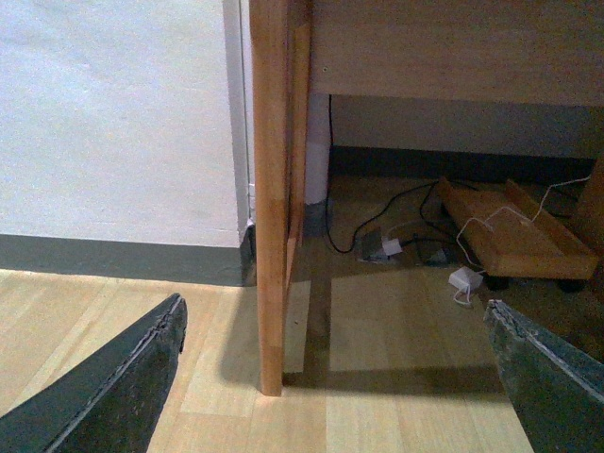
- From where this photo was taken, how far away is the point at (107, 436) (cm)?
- about 6.8 centimeters
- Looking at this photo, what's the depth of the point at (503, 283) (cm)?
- about 89.8 centimeters
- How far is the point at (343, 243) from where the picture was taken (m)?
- about 1.052 meters
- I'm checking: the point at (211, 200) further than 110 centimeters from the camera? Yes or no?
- no
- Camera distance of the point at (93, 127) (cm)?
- about 70.0 centimeters
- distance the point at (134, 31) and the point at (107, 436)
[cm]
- about 69.8 centimeters
